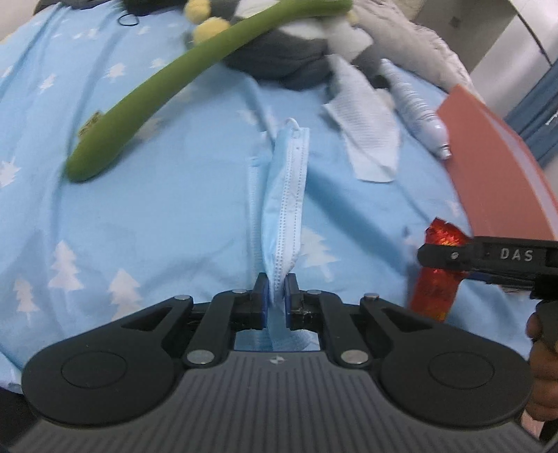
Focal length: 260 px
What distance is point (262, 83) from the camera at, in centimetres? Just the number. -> 30.5
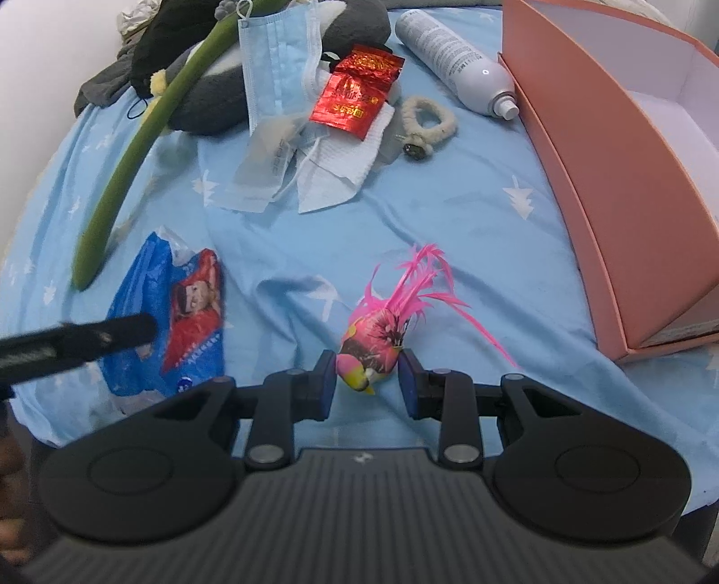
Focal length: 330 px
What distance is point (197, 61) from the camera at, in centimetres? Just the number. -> 27.5
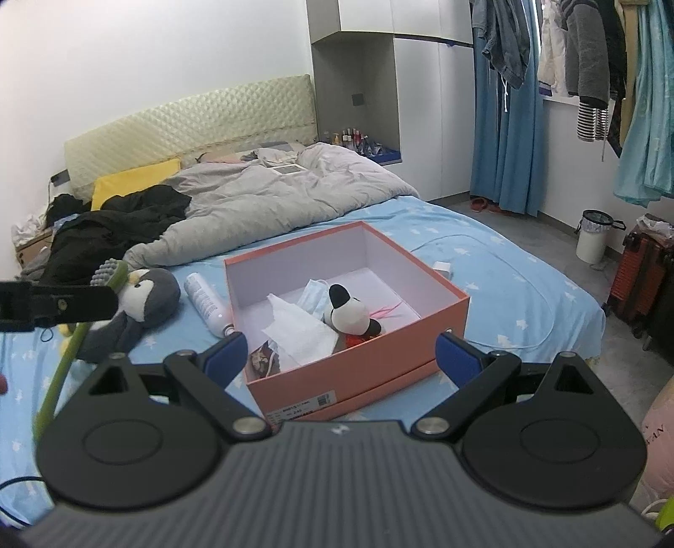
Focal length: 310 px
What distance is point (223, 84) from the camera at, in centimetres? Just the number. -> 178.1
